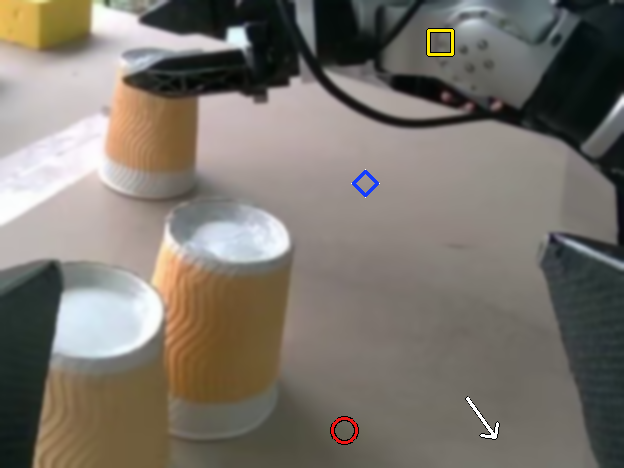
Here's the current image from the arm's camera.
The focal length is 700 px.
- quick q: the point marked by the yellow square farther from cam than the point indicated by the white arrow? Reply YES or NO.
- YES.
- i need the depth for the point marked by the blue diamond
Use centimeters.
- Around 54.3 centimetres.
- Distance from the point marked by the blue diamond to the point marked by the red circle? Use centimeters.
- Around 26.1 centimetres.
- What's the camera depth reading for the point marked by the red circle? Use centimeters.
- Around 31.7 centimetres.
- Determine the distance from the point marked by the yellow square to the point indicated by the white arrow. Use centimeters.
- Around 20.7 centimetres.
